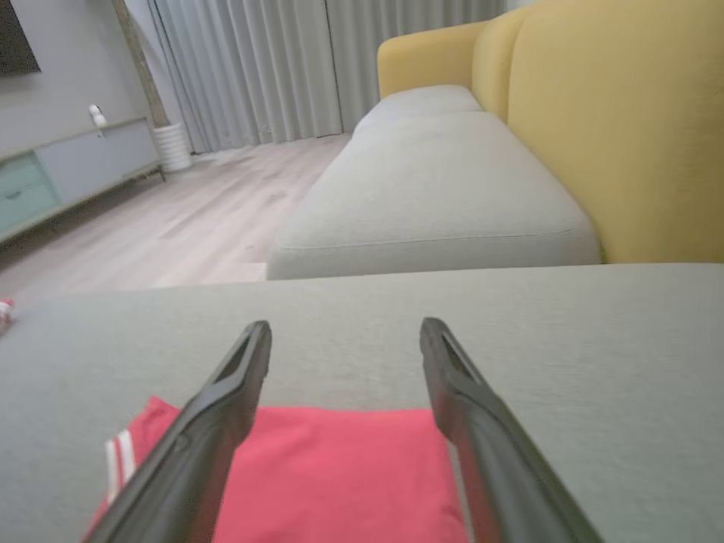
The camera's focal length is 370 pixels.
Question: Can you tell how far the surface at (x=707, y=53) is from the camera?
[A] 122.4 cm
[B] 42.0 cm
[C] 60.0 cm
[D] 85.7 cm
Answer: B

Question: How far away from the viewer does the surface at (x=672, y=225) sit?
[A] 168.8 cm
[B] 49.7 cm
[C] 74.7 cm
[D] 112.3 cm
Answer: B

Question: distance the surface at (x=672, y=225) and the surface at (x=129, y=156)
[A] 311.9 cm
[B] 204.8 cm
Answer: A

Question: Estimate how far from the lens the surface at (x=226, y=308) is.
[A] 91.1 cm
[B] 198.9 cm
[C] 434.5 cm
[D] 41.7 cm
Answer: D

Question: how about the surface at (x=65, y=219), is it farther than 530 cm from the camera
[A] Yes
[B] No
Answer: B

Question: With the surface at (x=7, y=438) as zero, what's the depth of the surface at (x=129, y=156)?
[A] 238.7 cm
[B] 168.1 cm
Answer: A

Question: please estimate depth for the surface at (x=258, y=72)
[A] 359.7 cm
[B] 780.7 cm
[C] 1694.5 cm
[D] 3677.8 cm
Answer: A

